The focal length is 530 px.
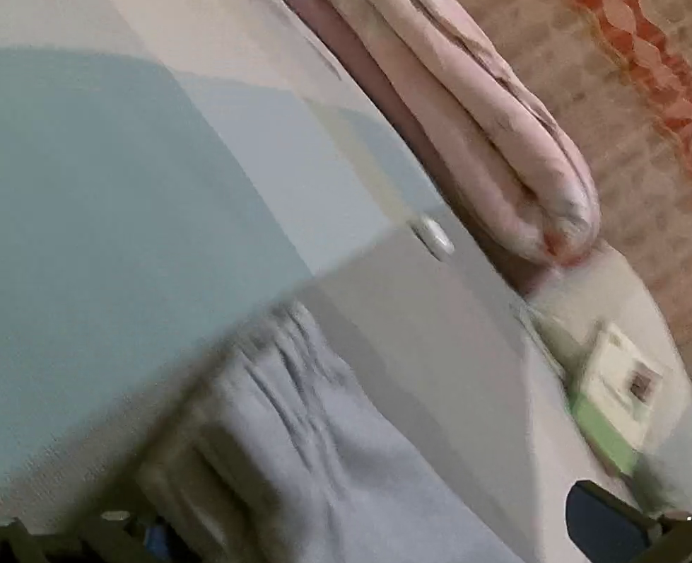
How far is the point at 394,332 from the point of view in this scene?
345 millimetres

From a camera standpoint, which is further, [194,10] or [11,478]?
[194,10]

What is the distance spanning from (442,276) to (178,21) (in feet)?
1.20

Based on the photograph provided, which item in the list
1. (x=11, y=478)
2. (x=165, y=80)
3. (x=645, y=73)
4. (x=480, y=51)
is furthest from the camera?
(x=645, y=73)

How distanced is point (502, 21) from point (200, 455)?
8.458 ft

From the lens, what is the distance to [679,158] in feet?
7.00

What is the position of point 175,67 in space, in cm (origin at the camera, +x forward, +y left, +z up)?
(32.4, 11.7, 14.7)

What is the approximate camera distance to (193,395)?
16.9cm

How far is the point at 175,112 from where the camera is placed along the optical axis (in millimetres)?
286

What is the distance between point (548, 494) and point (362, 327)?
24.4cm

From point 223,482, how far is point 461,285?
51.0cm

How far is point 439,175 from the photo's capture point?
980mm

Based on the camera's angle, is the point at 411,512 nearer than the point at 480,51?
Yes

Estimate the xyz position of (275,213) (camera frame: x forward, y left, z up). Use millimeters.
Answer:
(312, 42, 41)

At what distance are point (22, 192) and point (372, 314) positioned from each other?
0.752ft

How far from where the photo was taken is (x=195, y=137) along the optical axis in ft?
0.94

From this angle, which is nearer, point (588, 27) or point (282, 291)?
point (282, 291)

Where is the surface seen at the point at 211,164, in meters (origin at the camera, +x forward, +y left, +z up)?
(0.283, 0.075, 0.066)

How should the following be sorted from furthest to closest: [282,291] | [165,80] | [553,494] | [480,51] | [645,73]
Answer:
[645,73] > [480,51] > [553,494] > [165,80] > [282,291]

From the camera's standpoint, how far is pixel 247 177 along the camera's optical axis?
309mm

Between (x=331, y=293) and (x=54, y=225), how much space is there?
17.3 cm

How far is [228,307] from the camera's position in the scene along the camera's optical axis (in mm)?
216

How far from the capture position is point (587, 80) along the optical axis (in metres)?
2.18
